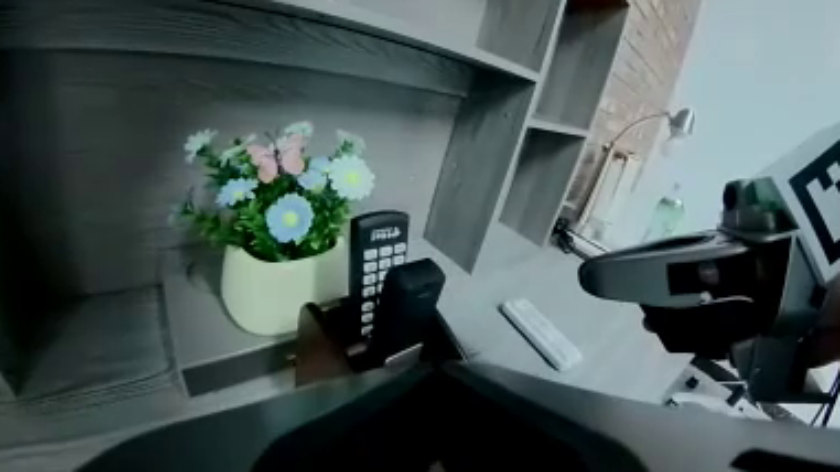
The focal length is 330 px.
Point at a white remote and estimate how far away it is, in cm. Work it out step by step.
Pixel: (541, 336)
Edge pixels: (506, 300), (574, 368)
Span in the image = sqrt((574 - 506)^2 + (368 - 300)^2) = 96 px
Actual span ≈ 13.6 cm
Distance from the camera = focal length * actual span / span in the image = 330 * 13.6 / 96 = 46.8 cm
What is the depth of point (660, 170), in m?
1.69
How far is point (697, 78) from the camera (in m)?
1.47
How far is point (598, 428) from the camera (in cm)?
5.2
